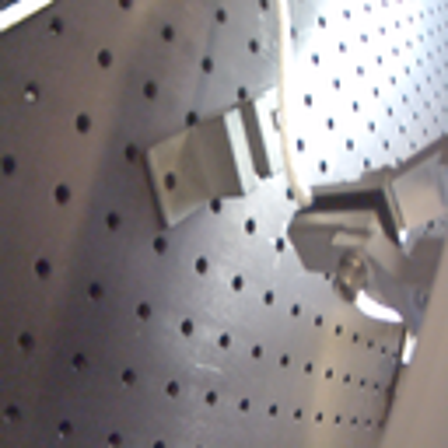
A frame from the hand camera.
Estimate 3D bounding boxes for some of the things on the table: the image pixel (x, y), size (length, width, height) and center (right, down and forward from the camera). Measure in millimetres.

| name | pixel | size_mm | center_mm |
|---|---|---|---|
| metal bracket | [225, 155] | [82, 29, 28] | [6, -27, 178] |

